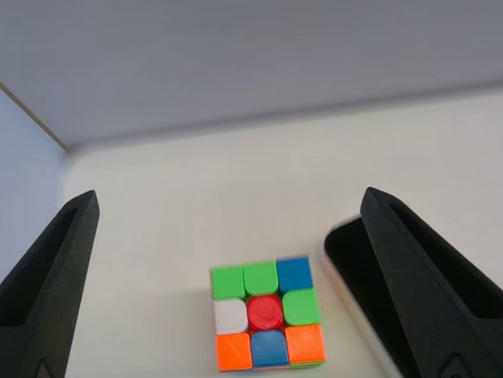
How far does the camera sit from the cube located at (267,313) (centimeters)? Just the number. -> 21.1
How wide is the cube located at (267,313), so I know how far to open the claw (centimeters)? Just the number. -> 5.8
